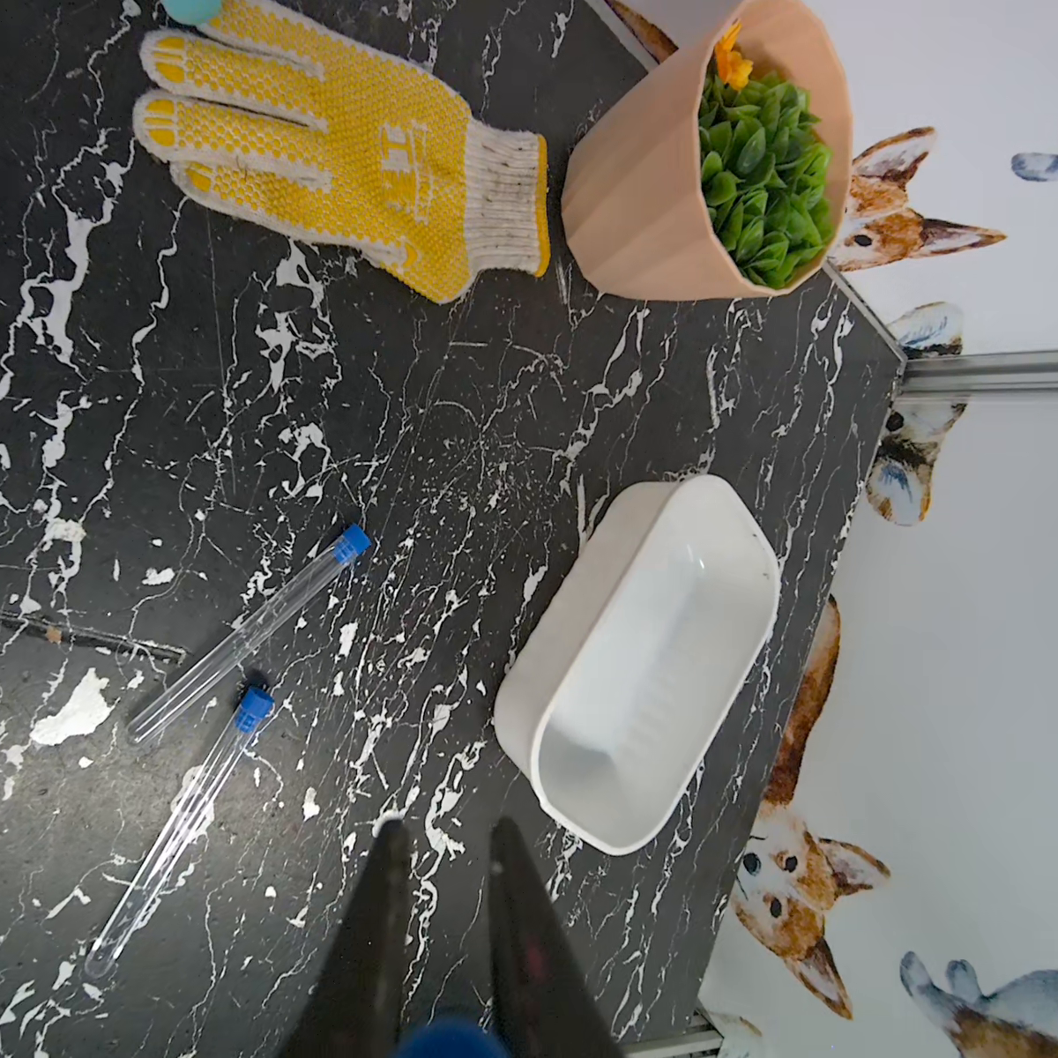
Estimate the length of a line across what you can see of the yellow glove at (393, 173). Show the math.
Real span ≈ 23.0 cm
Endpoints: (143, 61), (547, 242)
Span in pixels = sqrt((547 - 143)^2 + (242 - 61)^2) = 443 px
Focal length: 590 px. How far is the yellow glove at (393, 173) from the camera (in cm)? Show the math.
Depth = focal length * real span / span in pixels = 590 * 23.0 / 443 = 30.6 cm
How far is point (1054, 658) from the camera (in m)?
0.547
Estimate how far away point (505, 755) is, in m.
0.441
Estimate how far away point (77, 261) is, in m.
0.273
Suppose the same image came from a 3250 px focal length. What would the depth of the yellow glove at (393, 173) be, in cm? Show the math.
Depth = focal length * real span / span in pixels = 3250 * 23.0 / 443 = 168.7 cm
